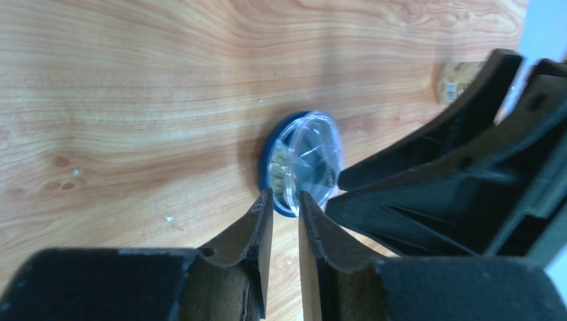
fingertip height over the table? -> I'd estimate 0.048 m.
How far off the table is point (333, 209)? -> It's 0.056 m up.
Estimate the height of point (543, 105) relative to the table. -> Its height is 0.134 m.
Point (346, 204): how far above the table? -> It's 0.063 m up.
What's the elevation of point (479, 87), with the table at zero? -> It's 0.101 m up.
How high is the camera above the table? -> It's 0.154 m up.
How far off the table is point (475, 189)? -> Its height is 0.117 m.
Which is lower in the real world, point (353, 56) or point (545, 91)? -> Point (353, 56) is lower.
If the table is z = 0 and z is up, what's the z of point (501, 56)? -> Its height is 0.107 m.
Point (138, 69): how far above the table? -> Its height is 0.000 m.
